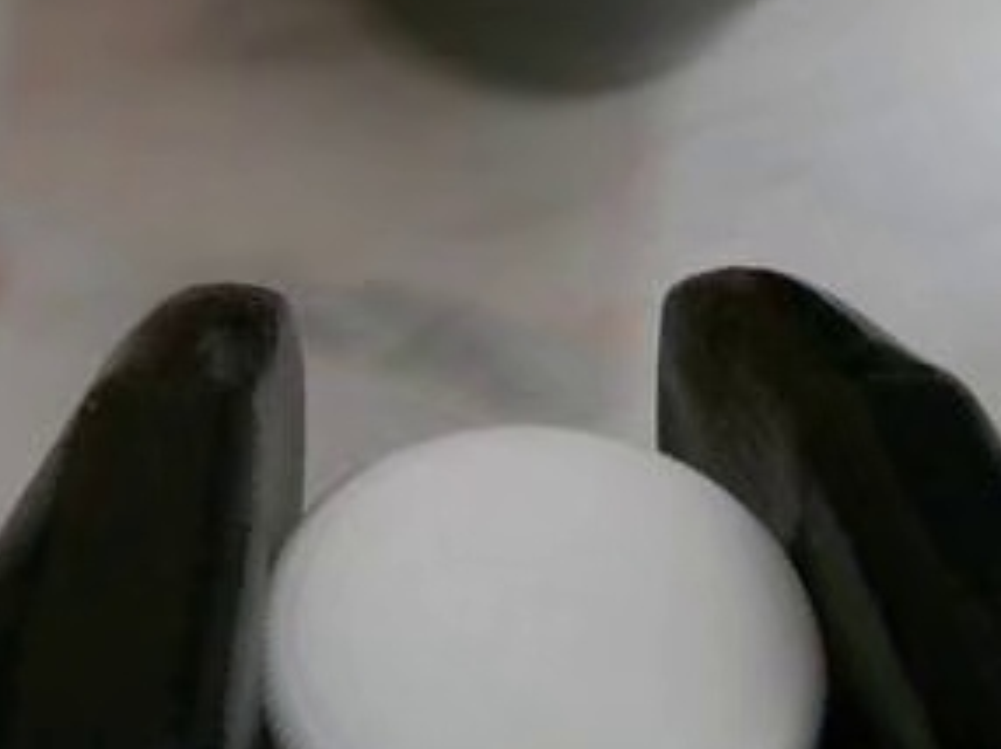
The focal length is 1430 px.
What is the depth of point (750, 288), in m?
0.088
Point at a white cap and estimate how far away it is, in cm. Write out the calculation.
Position in the image: (537, 698)
Endpoints: (274, 745), (817, 745)
Span in pixels = 817 − 274 = 543 px
Actual span ≈ 2.5 cm
Depth = focal length × actual span ÷ span in pixels = 1430 × 2.5 ÷ 543 = 6.6 cm
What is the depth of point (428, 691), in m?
0.067
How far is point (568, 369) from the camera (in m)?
0.680
